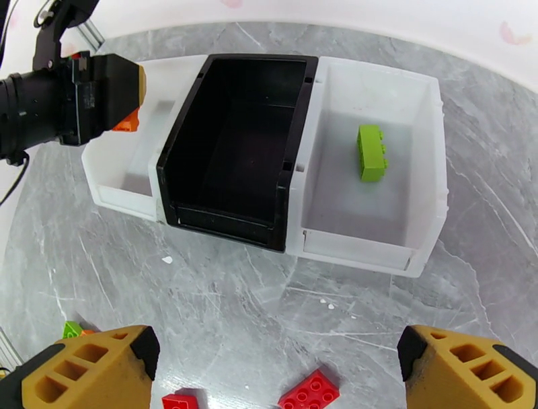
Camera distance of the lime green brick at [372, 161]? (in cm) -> around 24.8 cm
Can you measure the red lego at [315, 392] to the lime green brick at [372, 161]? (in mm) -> around 216 mm
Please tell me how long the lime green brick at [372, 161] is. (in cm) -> around 5.6 cm
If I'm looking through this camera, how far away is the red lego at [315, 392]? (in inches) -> around 8.1 in
